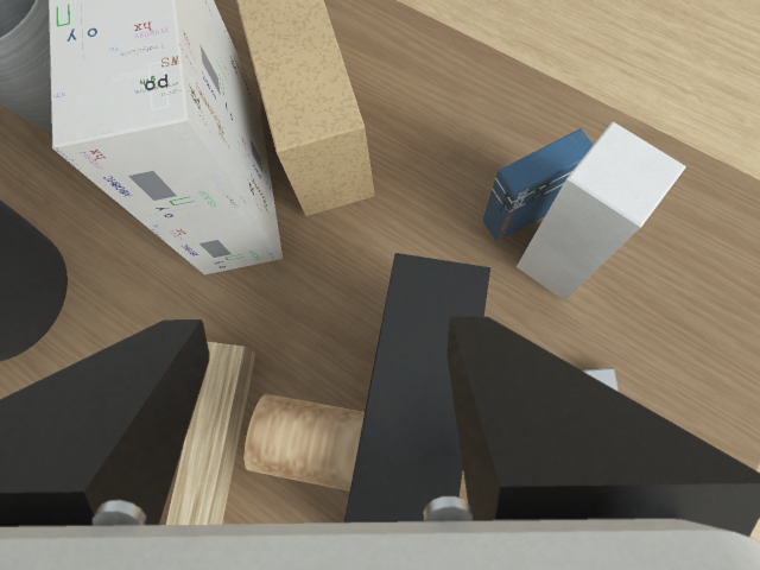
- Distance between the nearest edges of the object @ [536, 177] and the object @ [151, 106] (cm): 11.4
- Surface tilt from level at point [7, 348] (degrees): 83
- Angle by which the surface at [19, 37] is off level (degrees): 90
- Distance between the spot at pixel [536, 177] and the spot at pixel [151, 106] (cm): 16.2
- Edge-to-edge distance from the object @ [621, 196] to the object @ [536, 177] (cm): 0.6
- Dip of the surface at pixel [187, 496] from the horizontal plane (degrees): 0
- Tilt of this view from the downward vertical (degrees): 17
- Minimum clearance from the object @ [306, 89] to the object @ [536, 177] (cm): 6.3
